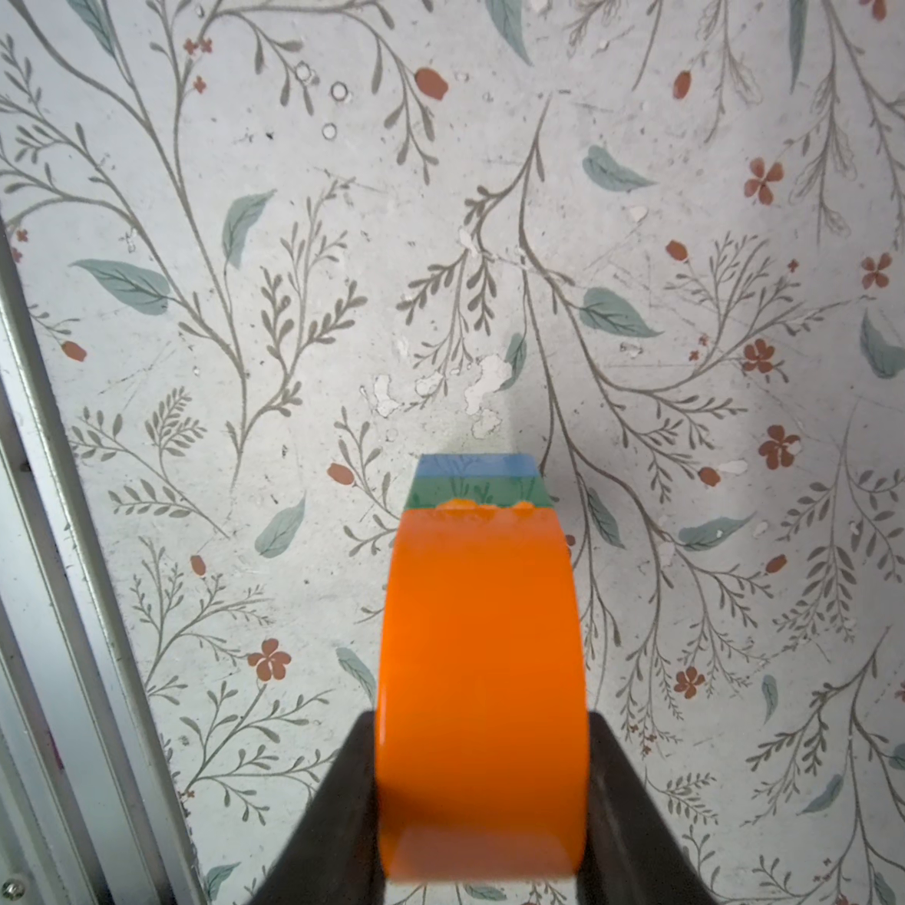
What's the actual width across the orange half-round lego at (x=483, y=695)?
3.1 cm.

